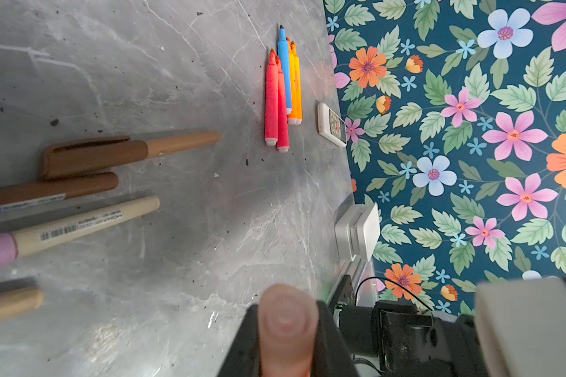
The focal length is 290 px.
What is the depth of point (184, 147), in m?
0.23
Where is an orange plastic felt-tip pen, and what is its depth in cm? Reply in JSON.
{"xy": [287, 310], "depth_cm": 7.3}
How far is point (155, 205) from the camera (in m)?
0.20
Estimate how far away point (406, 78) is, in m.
0.66
